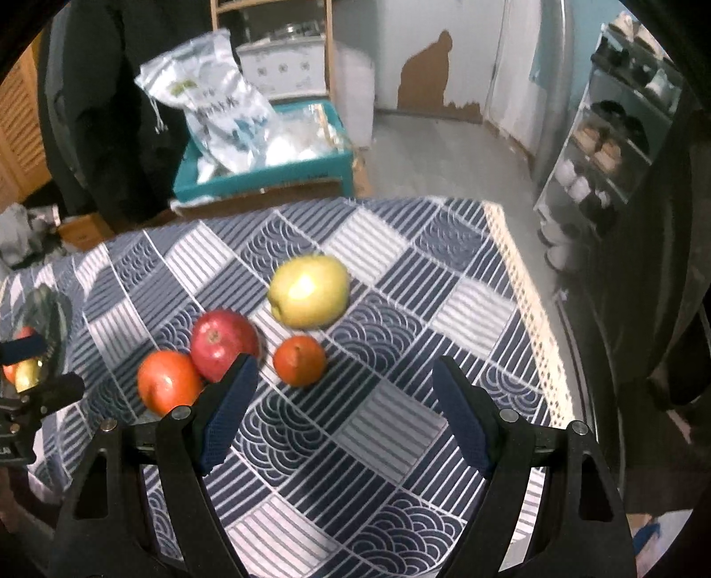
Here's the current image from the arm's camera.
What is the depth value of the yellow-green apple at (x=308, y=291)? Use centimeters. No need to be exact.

23 centimeters

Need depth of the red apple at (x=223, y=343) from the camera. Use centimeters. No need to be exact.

21 centimeters

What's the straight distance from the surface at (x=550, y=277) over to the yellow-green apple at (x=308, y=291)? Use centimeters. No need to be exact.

90 centimeters

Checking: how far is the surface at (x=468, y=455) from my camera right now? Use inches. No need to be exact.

3 inches

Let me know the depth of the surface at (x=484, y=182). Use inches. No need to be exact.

40 inches

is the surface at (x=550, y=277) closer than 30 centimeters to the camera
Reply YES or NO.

NO

